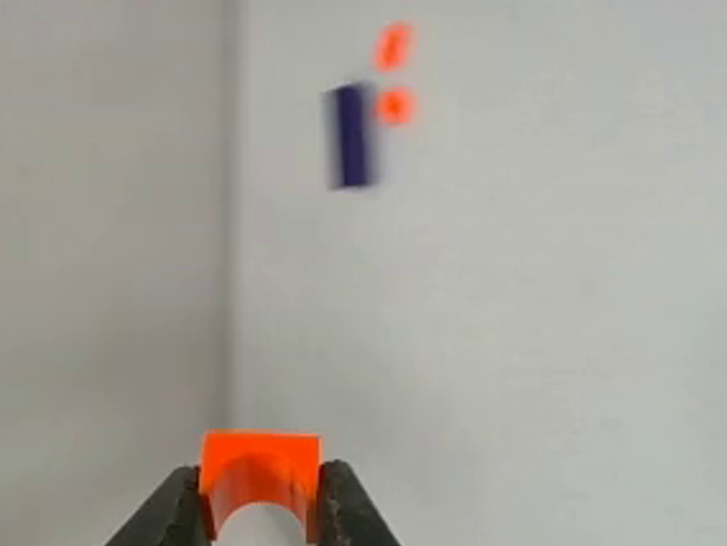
Input: what is distance of point column 360, row 52 to the camera
(Unit: millimetres) Answer in JSON.
Output: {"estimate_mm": 636}
Input: Depth estimate for point column 570, row 223, please. (Unit: millimetres) Answer in JSON.
Output: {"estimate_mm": 475}
Input: How far does the camera sit from point column 304, row 480? (Unit: millimetres) Answer in JSON.
Output: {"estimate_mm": 134}
Input: Is point column 656, row 325 less than 1000 mm from the camera? Answer in JSON.
Output: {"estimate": true}
